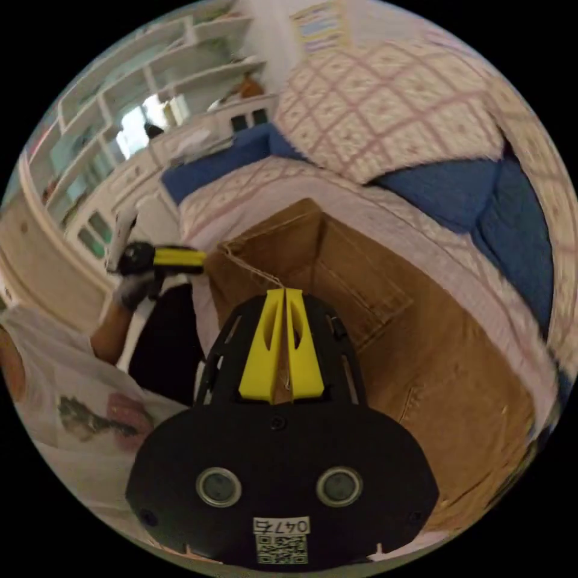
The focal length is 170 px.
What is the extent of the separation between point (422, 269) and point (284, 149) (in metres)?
0.891

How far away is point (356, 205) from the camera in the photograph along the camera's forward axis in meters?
0.437

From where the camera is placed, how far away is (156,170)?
85.6cm

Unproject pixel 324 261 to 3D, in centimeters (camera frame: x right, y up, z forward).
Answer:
(7.3, 6.3, 31.9)

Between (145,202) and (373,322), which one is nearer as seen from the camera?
(373,322)

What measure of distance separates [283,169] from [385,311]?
798mm

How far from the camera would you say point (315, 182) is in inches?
21.80

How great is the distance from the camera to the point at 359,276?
285mm

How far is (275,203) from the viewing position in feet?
1.665

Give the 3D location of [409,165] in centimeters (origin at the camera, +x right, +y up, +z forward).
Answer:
(33.4, 34.9, 31.2)

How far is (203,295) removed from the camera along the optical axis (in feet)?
1.271

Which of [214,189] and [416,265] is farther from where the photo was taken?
[214,189]

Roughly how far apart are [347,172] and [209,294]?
1.986 feet

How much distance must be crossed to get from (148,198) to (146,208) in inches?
3.61

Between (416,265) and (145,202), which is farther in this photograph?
(145,202)

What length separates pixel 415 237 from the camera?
1.119 ft

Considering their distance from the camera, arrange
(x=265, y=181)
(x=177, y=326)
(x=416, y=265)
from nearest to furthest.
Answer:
(x=416, y=265) < (x=177, y=326) < (x=265, y=181)

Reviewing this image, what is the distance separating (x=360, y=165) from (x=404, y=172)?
0.152 metres

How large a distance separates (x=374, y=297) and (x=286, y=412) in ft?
0.867

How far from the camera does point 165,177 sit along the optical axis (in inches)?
27.33

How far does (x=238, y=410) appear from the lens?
4.8cm

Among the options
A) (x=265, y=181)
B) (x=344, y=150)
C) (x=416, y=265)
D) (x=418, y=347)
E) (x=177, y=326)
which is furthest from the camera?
(x=265, y=181)

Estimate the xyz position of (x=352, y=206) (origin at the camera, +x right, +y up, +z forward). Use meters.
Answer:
(0.190, 0.252, 0.436)
